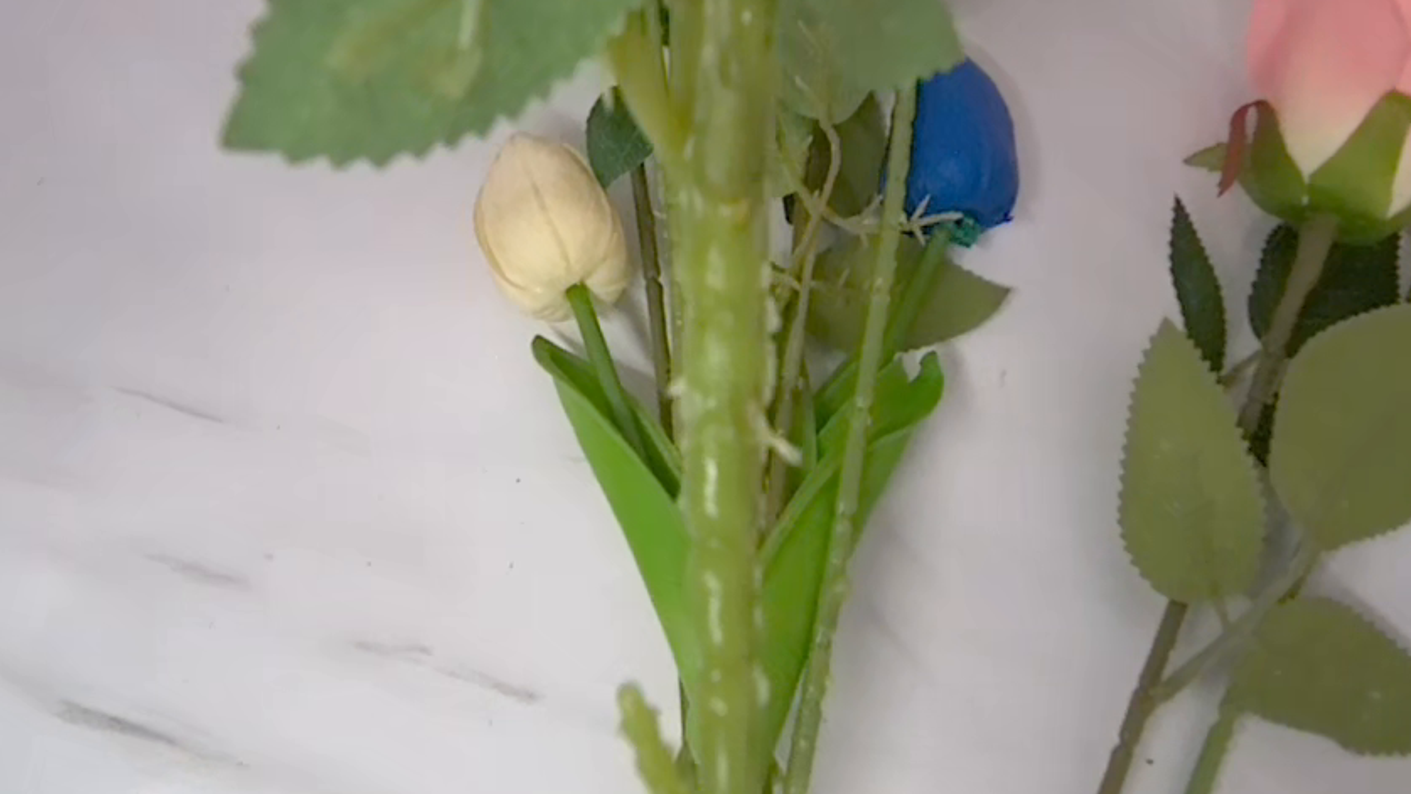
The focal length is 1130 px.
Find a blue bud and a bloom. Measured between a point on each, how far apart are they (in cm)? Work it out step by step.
Blue bud: at (968, 135), depth ≈ 27.1 cm
Bloom: at (552, 241), depth ≈ 26.3 cm
Offset in the image plane ≈ 10.2 cm
Depth offset = 27.1 − 26.3 = 0.8 cm
Straight-line distance = √(offset in the image plane² + depth offset²) = √(10.2² + 0.8²) = 10.2 cm
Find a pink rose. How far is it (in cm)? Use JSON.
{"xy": [1361, 31], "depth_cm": 24.5}
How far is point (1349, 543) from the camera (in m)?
0.249
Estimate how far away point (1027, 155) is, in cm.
30.0
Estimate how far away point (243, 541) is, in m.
0.274
